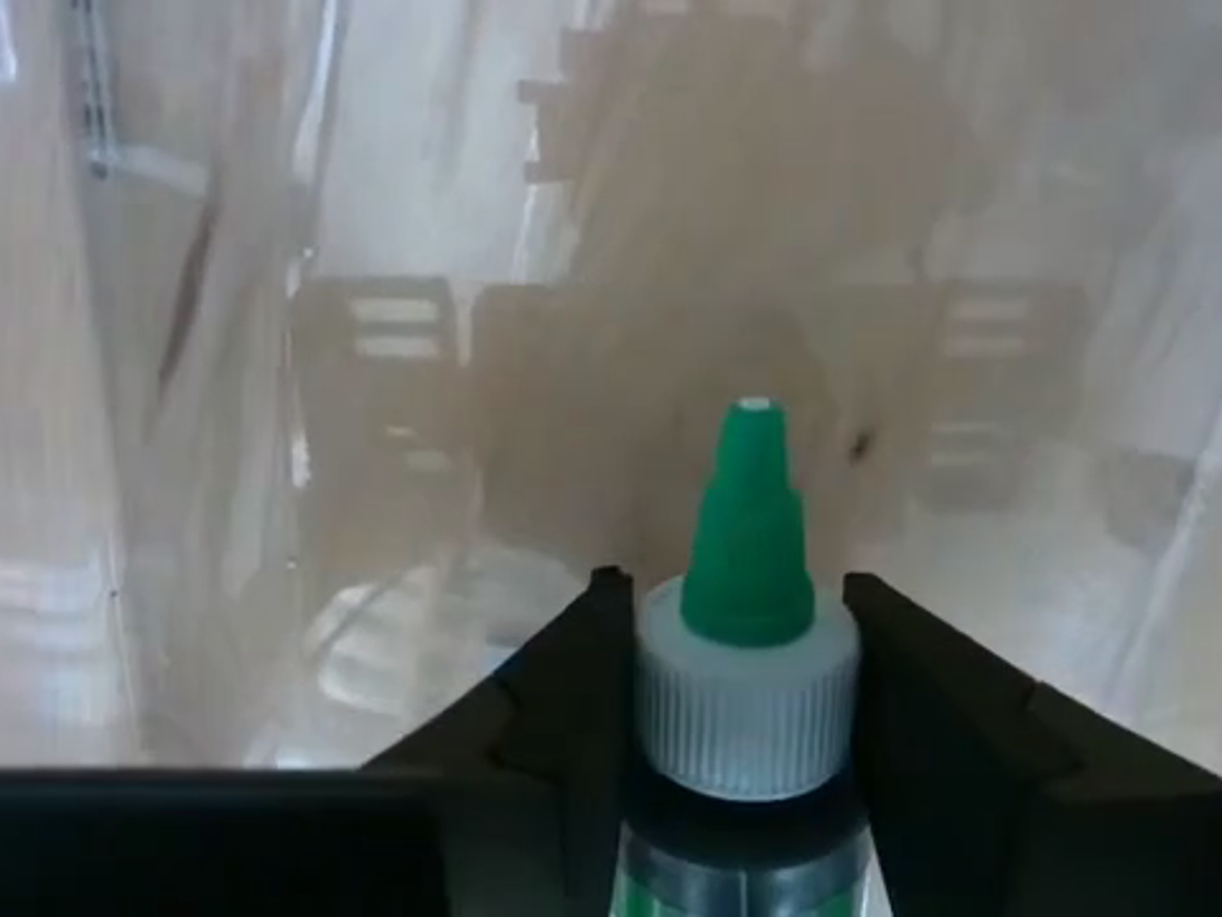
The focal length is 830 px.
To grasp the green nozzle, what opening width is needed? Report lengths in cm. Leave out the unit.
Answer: 1.1
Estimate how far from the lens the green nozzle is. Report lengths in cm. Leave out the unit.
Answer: 8.7
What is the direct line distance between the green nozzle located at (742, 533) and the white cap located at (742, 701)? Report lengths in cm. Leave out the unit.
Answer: 1.7
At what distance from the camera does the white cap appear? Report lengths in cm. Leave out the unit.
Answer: 8.3
